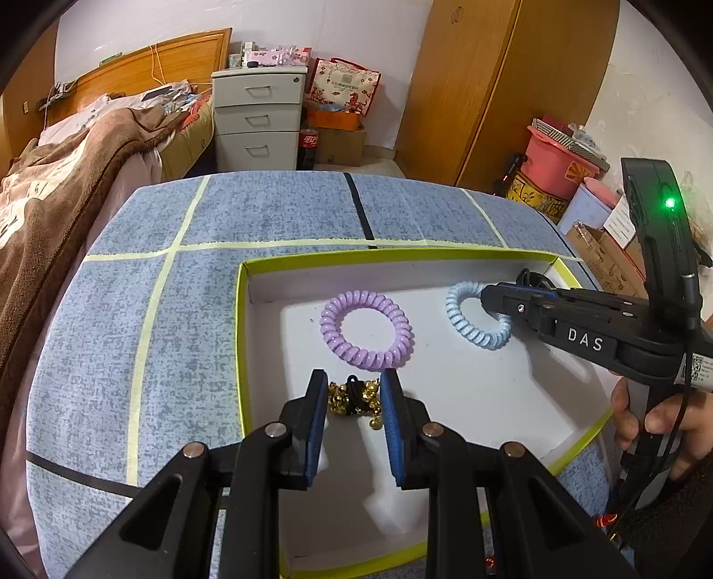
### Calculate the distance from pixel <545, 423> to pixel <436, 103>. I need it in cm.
134.9 cm.

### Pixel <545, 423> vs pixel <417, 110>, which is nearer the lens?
Pixel <545, 423>.

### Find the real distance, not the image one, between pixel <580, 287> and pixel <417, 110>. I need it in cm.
142.7 cm.

